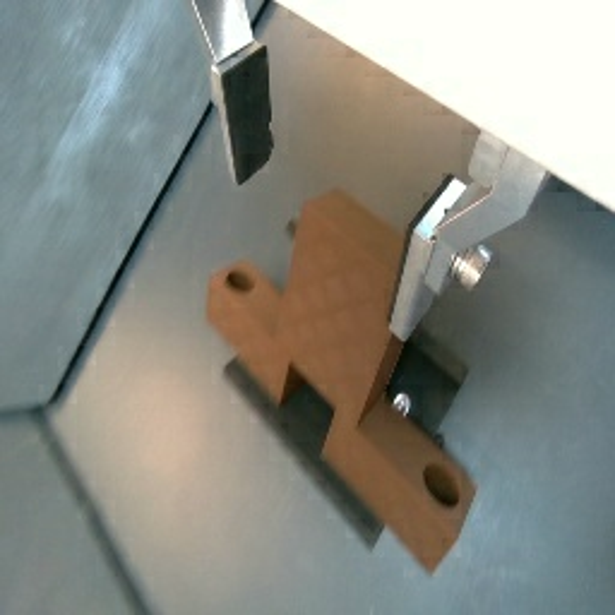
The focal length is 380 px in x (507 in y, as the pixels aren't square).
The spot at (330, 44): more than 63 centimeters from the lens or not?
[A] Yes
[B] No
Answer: [B] No
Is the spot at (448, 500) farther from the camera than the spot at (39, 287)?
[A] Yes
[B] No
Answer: [B] No
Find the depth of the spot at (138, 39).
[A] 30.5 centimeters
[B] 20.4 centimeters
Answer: [A] 30.5 centimeters
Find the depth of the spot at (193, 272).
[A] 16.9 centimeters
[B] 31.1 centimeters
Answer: [B] 31.1 centimeters
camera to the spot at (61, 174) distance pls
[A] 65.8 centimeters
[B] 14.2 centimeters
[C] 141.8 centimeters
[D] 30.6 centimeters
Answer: [D] 30.6 centimeters
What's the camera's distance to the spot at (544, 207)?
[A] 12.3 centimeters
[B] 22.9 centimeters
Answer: [B] 22.9 centimeters
